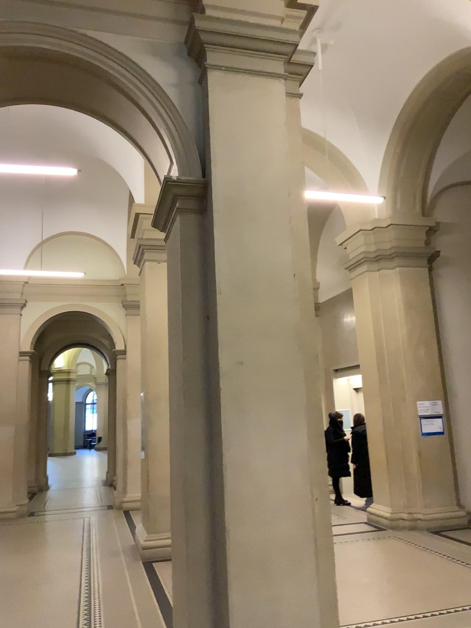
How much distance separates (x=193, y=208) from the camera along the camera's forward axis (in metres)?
3.32

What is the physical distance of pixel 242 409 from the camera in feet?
9.89

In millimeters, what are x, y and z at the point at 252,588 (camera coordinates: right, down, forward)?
(98, 1514, 2805)

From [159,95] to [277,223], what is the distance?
118 cm

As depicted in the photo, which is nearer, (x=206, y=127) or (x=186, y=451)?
(x=186, y=451)

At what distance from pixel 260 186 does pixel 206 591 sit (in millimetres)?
2434

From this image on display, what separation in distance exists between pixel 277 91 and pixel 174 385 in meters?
2.10

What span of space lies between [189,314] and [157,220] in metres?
0.72

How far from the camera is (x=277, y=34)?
350cm

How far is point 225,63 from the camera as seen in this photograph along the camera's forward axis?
342cm

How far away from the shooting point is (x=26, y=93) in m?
3.72

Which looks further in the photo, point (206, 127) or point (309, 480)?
point (206, 127)

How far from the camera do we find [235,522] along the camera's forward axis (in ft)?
9.43

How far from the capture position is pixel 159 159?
404cm

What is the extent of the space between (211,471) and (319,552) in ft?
2.59

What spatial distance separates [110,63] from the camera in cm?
342

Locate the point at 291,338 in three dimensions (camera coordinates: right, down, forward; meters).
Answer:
(0.35, 0.19, 3.17)

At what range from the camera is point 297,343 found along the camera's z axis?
317 cm

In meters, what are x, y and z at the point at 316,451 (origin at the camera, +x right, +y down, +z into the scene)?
(0.50, 0.88, 3.19)

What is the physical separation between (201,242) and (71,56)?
1.50 meters
